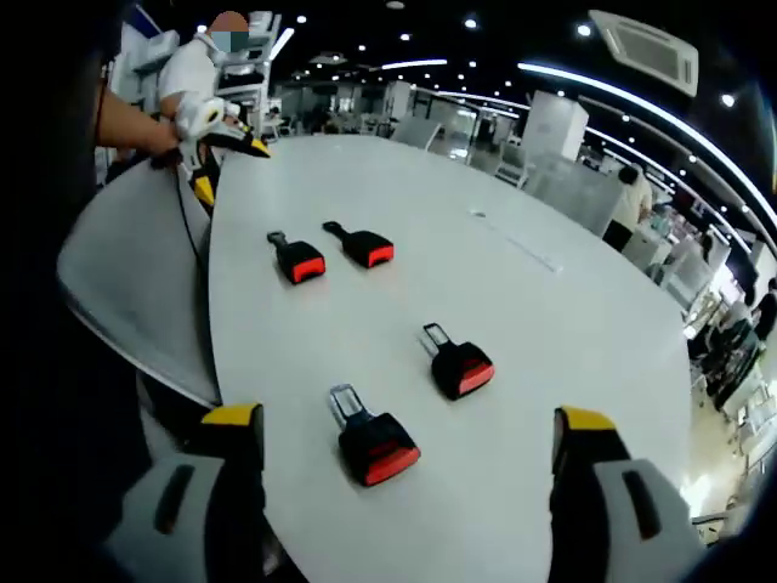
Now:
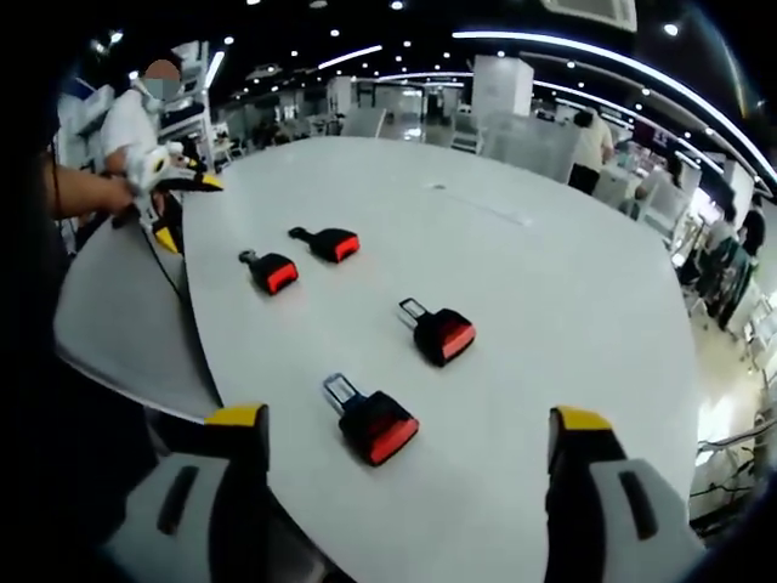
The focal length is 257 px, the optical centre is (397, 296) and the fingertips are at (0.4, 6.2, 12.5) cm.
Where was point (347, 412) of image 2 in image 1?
[350, 427]
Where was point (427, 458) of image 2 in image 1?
[422, 489]
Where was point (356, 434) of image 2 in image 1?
[354, 451]
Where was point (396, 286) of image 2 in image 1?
[420, 306]
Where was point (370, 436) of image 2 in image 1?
[368, 457]
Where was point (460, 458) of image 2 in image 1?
[454, 494]
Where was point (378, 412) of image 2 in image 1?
[382, 434]
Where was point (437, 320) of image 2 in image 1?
[459, 352]
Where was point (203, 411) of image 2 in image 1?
[196, 386]
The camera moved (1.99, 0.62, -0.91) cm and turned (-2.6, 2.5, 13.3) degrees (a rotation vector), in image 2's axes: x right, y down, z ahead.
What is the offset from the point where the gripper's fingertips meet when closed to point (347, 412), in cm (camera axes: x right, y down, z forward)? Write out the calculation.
Match in image 1: (350, 427)
Lens distortion: too large to triangulate
Estimated depth ≈ 18.9 cm
Right of the camera ≈ -4.0 cm
Down from the camera ≈ 9.3 cm
From the fingertips = (right, down, depth) − fingertips = (-4.0, 9.3, 18.9) − (0.4, 6.2, 12.5) = (-4.4, 3.1, 6.4) cm
Between the fingers? no
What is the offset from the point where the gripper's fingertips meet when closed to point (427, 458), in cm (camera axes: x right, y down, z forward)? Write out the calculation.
Match in image 1: (422, 489)
Lens distortion: too large to triangulate
Estimated depth ≈ 17.3 cm
Right of the camera ≈ 2.4 cm
Down from the camera ≈ 12.7 cm
From the fingertips = (right, down, depth) − fingertips = (2.4, 12.7, 17.3) − (0.4, 6.2, 12.5) = (2.0, 6.5, 4.8) cm
Between the fingers? no
